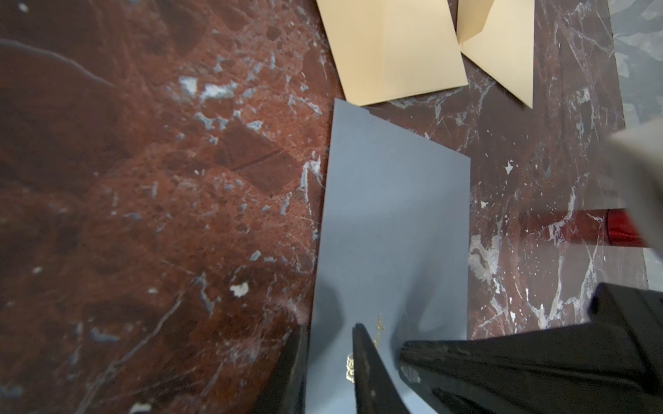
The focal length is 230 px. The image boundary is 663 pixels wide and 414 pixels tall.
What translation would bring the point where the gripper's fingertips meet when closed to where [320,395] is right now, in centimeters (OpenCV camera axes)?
(-0.4, 2.7, 0.6)

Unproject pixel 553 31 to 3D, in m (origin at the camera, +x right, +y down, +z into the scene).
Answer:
(0.250, -0.182, 0.259)

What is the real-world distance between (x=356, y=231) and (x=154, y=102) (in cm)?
9.3

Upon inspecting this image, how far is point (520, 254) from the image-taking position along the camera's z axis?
193mm

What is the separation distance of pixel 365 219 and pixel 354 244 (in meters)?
0.013

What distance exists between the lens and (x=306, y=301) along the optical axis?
0.101 meters

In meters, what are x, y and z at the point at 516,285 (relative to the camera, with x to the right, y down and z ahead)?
(0.150, 0.060, 0.187)

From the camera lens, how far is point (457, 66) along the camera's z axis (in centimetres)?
16.4

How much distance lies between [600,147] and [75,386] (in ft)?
1.708

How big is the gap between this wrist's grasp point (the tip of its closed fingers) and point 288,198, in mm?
56

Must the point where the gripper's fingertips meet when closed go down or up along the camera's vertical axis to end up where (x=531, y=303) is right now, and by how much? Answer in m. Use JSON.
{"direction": "down", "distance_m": 0.028}

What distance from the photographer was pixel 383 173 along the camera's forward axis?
0.126 metres

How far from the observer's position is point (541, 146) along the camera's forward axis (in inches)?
8.88

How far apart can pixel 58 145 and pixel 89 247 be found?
0.029 metres

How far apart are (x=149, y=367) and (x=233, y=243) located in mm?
44

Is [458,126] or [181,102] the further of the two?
[458,126]

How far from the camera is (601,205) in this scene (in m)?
0.302

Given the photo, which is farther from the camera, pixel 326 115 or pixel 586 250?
pixel 586 250

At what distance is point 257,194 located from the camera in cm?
9.3

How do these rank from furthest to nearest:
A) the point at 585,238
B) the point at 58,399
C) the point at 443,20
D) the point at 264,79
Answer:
1. the point at 585,238
2. the point at 443,20
3. the point at 264,79
4. the point at 58,399

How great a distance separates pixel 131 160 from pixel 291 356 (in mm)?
79

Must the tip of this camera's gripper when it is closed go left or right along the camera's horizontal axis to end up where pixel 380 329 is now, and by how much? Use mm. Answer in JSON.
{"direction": "right", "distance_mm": 25}

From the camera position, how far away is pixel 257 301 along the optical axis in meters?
0.091

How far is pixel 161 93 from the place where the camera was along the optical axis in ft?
0.262

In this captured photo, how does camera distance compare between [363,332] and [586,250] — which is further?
[586,250]

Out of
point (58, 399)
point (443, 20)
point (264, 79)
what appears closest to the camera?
point (58, 399)

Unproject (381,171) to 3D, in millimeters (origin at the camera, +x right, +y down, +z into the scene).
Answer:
(28, -17, 125)
